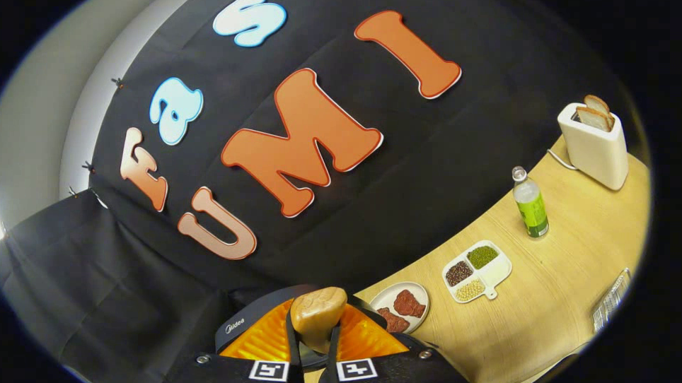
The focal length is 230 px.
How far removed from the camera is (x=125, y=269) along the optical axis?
0.55 metres

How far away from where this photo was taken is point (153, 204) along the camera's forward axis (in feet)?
2.13

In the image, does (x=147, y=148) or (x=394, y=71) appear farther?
(x=147, y=148)

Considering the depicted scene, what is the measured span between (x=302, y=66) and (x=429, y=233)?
2.089 ft

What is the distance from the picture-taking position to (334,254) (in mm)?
690

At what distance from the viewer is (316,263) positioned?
0.71 meters

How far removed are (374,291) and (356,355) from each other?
2.148 ft

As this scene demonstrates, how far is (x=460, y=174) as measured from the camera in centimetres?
57.5

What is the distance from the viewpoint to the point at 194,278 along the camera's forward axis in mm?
779

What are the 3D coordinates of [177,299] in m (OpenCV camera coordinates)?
(-0.646, 0.505, 0.637)

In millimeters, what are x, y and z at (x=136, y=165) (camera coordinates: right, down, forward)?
(-757, -120, 585)

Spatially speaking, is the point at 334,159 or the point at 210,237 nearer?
the point at 334,159

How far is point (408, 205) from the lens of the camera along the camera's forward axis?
2.008 ft

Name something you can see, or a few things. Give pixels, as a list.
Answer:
- table [534,306]

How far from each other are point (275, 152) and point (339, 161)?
16.7 cm

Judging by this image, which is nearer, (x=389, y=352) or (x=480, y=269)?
(x=389, y=352)

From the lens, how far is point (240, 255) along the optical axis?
2.367 ft
